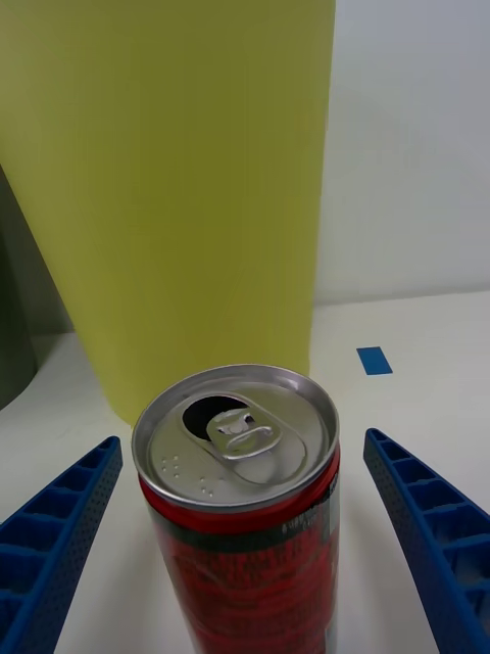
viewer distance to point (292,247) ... 220 millimeters
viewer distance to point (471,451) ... 217 millimeters
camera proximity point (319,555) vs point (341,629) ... point (319,555)
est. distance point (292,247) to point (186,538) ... 166 millimeters
